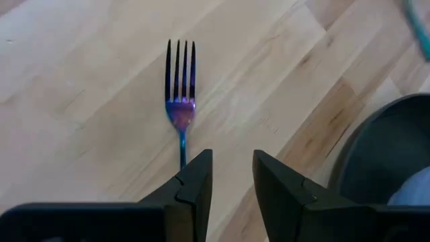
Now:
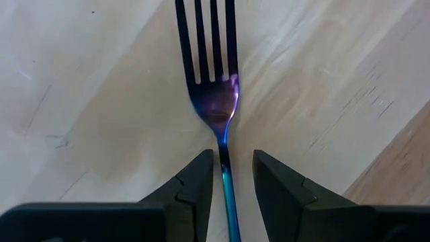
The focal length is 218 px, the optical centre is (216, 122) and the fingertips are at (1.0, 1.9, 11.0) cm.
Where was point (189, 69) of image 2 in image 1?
[167, 93]
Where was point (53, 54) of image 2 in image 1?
[89, 74]
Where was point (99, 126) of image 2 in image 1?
[106, 120]
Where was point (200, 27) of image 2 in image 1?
[176, 71]
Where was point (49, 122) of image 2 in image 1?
[74, 113]
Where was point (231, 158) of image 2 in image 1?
[186, 149]
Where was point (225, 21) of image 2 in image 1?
[190, 67]
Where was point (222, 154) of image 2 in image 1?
[182, 146]
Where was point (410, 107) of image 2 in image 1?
[287, 133]
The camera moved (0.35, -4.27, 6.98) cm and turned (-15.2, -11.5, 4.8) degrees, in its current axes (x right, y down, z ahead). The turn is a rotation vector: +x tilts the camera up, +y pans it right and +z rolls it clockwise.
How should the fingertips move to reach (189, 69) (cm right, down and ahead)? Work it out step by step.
Same point in image 1: (167, 93)
Lens distortion: small
With the camera's turn undone = (167, 93) rotated by (15.2, 11.5, -4.8) degrees = (205, 35)
Disparity in y = 35 − 69 = -34 px
Pixels from centre = 35 − 122 = -87 px
Depth = (focal length × move down − pixels from centre × move ahead) ÷ disparity = (218 × (-4.27) − (-87) × 6.98) ÷ (-34) = (-930.86 − (-607.26)) ÷ (-34) = -323.6 ÷ (-34) = 9.5 cm
Right of the camera = (x − centre x) × depth ÷ focal length = (189 − 216) × 9.5 ÷ 218 = -1.2 cm
Down from the camera = (y − centre y) × depth ÷ focal length = (69 − 122) × 9.5 ÷ 218 = -2.3 cm
Offset = (right, down, depth) − fingertips = (-1.2, -2.3, 9.5) − (1.0, 1.9, 11.0) = (-2.2, -4.2, -1.5) cm
Would closing now pinch that exact spot? no
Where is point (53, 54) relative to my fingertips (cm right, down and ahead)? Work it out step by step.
Same point in image 1: (89, 74)
Lens distortion: small
With the camera's turn undone = (89, 74) rotated by (15.2, 11.5, -4.8) degrees = (128, 25)
Disparity in x = 128 − 53 = 75 px
Pixels from centre = 128 − 216 = -88 px
Depth = (focal length × move right − pixels from centre × move ahead) ÷ disparity = (218 × 0.35 − (-88) × 6.98) ÷ 75 = (76.3 − (-614.24)) ÷ 75 = 690.54 ÷ 75 = 9.2 cm
Right of the camera = (x − centre x) × depth ÷ focal length = (53 − 216) × 9.2 ÷ 218 = -6.9 cm
Down from the camera = (y − centre y) × depth ÷ focal length = (54 − 122) × 9.2 ÷ 218 = -2.9 cm
Offset = (right, down, depth) − fingertips = (-6.9, -2.9, 9.2) − (1.0, 1.9, 11.0) = (-7.9, -4.8, -1.8) cm
Would closing now pinch that exact spot? no
